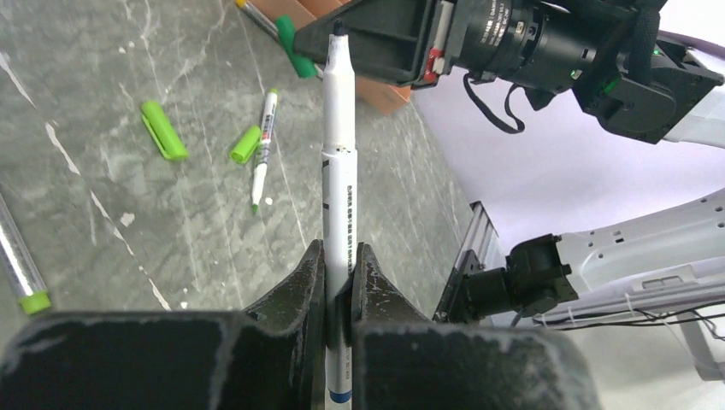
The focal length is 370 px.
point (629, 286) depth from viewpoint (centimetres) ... 73.0
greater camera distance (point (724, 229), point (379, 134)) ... point (379, 134)
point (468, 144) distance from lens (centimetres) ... 75.5
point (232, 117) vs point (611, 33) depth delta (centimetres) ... 6.1
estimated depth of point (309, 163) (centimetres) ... 37.1
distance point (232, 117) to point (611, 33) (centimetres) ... 28.8
